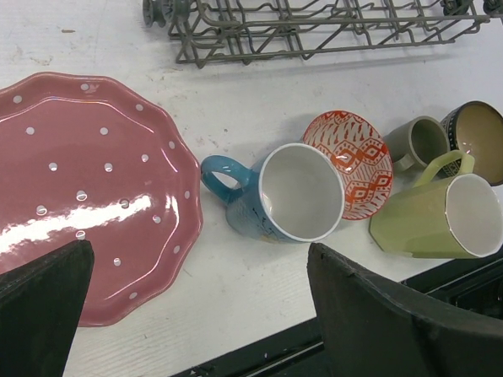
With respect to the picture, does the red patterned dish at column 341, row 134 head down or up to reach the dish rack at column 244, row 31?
up
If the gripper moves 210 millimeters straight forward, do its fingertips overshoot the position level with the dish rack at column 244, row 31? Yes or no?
no
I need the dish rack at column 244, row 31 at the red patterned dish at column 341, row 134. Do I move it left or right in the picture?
right
